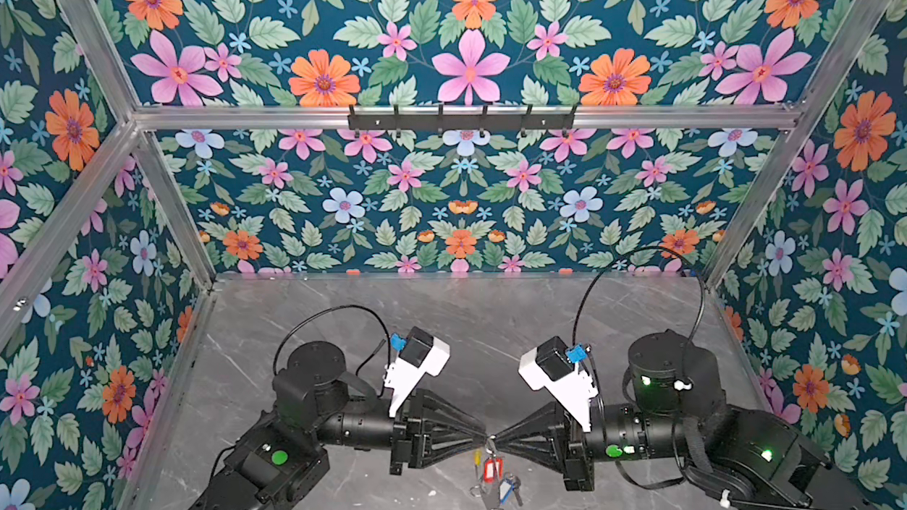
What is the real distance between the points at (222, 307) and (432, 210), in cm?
51.3
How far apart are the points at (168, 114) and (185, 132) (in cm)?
4.1
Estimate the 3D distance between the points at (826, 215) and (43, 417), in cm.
130.7
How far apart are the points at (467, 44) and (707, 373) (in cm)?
67.4
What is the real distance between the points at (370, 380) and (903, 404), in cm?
78.9
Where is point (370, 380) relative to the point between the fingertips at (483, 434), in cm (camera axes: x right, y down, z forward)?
-12.4, -6.2, -2.0
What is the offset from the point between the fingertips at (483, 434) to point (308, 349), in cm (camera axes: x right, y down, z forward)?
-18.2, -9.7, -5.3
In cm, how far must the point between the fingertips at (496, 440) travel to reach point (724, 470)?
22.5
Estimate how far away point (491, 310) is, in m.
1.184
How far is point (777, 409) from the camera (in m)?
1.053
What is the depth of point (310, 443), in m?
0.544
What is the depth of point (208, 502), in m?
0.487
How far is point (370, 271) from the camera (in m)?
1.256
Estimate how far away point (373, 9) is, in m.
0.822
